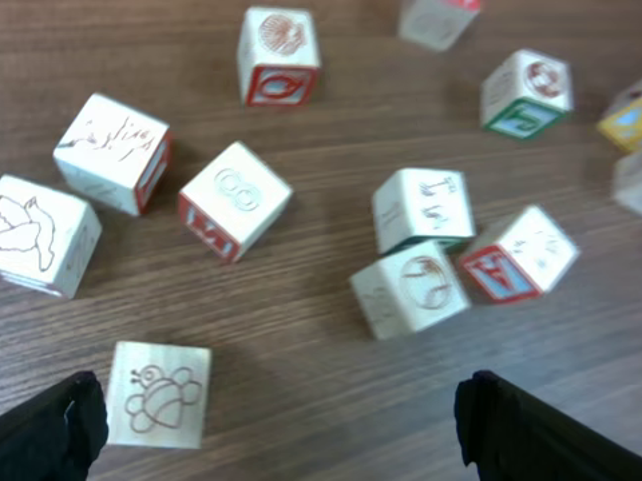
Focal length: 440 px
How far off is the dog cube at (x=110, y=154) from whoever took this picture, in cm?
~15.6 cm
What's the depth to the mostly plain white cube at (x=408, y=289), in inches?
~6.7 in
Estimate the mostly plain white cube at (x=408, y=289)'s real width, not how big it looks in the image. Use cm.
~4.1 cm
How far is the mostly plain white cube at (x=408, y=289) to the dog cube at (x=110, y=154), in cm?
~12.3 cm
